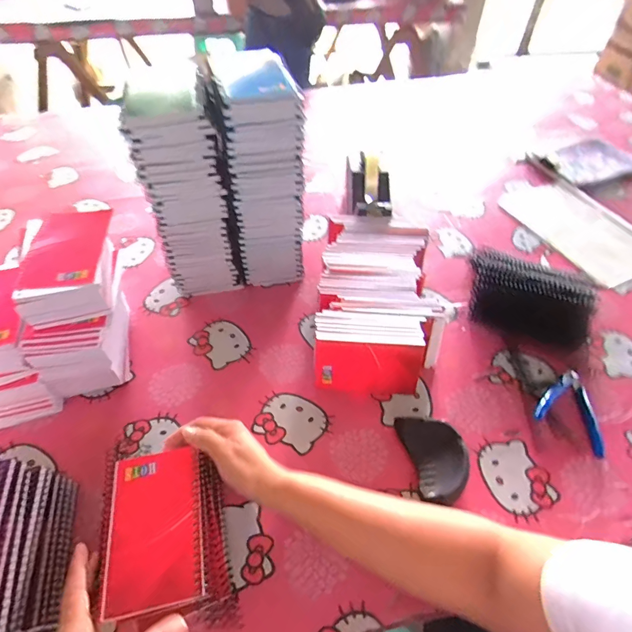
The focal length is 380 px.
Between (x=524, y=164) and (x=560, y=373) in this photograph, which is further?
(x=524, y=164)

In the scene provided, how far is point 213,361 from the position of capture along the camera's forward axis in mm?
537

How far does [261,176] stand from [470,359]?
373 millimetres

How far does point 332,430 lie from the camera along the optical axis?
47.4cm

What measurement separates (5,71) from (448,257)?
2521mm

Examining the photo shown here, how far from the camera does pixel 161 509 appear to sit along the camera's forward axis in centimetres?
36.6

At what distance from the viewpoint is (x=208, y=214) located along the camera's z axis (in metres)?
0.511

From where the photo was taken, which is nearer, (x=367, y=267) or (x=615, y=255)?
(x=367, y=267)

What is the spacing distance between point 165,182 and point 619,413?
63.3 centimetres

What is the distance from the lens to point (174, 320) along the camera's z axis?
1.896 ft

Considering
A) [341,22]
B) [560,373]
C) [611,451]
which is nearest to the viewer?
[611,451]

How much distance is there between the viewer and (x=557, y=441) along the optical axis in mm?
461

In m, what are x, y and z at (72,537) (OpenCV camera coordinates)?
(-0.251, 0.228, 0.396)

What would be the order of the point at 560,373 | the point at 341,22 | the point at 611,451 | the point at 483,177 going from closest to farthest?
the point at 611,451
the point at 560,373
the point at 483,177
the point at 341,22

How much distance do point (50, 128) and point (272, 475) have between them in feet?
3.441

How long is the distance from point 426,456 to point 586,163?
0.840 meters

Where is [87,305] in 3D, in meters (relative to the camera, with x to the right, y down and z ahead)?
(-0.246, -0.011, 0.413)

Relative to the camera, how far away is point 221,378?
1.710ft

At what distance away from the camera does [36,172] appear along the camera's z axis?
0.833 metres

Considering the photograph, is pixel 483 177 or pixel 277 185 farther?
pixel 483 177

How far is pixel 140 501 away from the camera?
0.371 metres

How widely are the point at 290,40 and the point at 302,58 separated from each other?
0.121 metres

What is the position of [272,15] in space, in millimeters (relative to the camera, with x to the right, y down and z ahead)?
(-172, -1191, 1519)
